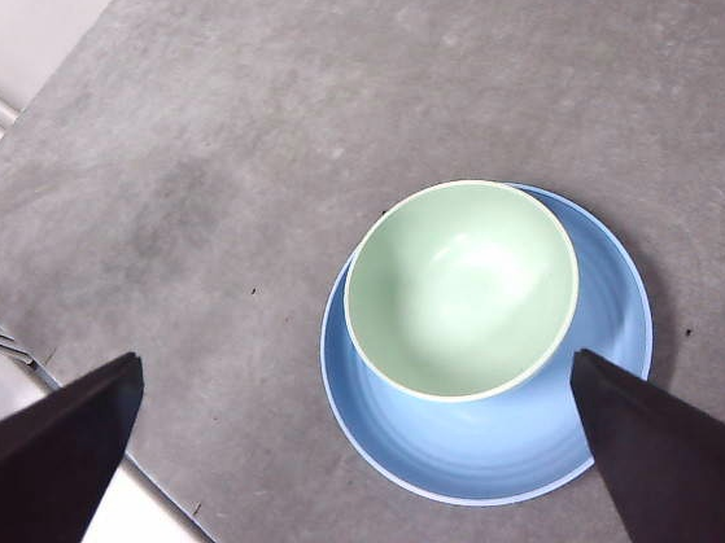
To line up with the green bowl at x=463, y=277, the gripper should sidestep right.
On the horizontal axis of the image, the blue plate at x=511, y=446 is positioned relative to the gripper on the right.
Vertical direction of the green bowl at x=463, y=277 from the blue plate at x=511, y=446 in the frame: up
